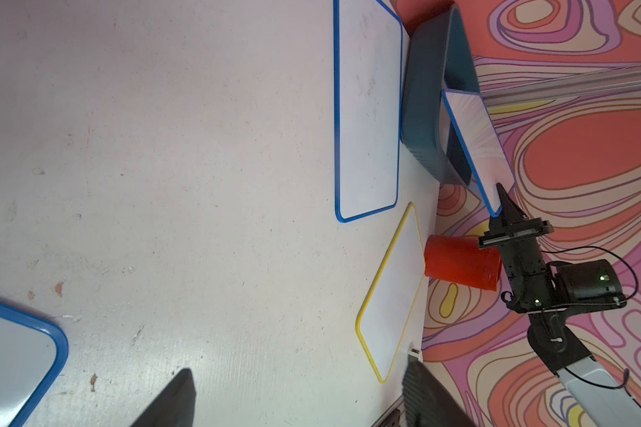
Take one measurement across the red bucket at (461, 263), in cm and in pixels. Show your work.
Physical size ≈ 10.9 cm
Edges: (457, 283), (468, 236)
Apparent size = √((468 - 457)² + (283 - 236)²) = 48 px
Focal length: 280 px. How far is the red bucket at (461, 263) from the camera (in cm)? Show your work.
Depth = focal length × physical size / apparent size = 280 × 10.9 / 48 = 63.6 cm
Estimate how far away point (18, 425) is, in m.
0.16
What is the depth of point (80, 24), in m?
0.16
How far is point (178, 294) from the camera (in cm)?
22.3
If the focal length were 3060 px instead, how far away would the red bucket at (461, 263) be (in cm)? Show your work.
Depth = focal length × physical size / apparent size = 3060 × 10.9 / 48 = 694.9 cm
